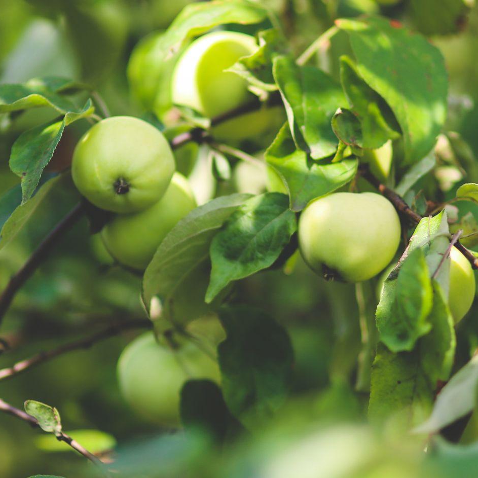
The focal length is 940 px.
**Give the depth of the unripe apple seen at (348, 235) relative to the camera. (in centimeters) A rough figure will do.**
42 centimeters

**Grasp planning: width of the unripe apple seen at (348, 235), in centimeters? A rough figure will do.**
5 centimeters

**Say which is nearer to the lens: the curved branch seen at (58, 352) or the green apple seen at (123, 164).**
The green apple

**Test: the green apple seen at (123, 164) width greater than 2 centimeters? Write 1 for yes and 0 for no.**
1

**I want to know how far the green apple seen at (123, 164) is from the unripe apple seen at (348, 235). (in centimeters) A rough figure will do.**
11 centimeters

